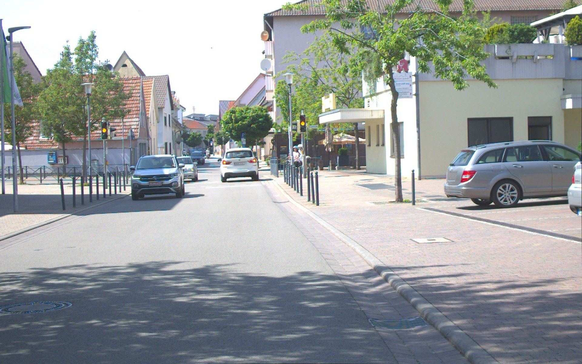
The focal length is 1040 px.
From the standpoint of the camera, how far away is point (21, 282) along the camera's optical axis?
1190 cm

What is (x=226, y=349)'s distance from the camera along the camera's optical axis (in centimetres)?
773

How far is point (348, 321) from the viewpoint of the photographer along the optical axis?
916 centimetres

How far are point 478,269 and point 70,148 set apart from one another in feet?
221

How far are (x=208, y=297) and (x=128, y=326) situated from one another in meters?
1.93

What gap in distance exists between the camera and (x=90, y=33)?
53920mm

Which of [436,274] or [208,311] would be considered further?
[436,274]

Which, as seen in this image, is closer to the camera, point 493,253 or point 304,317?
point 304,317

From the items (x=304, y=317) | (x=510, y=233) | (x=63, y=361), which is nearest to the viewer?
(x=63, y=361)

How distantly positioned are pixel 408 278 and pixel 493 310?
2045 millimetres

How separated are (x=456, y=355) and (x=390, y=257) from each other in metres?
5.64

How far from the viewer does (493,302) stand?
32.1ft

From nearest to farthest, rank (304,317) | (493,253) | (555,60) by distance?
(304,317) → (493,253) → (555,60)

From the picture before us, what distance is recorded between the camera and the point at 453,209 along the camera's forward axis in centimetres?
2267

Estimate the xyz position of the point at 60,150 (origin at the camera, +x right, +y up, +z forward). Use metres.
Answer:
(-16.89, 2.01, 76.74)

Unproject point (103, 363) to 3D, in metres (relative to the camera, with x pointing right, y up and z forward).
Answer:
(-1.30, -1.28, 7.26)

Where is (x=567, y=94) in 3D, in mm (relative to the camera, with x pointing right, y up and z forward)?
(11245, 3358, 41964)

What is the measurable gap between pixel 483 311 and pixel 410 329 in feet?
2.69

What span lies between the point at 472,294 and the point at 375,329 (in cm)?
179

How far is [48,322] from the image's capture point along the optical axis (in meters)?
9.05

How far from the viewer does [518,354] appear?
7.37m

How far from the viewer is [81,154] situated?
251 feet

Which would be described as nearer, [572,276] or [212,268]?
[572,276]
